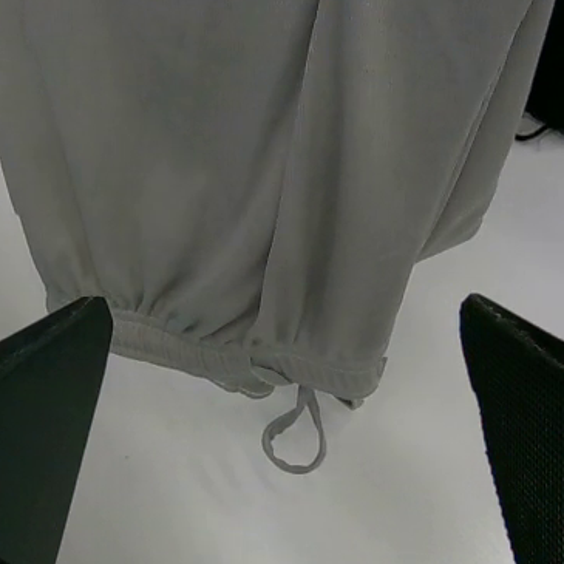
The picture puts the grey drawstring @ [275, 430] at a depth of 16.9 inches.
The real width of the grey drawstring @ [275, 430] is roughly 1.6 inches.
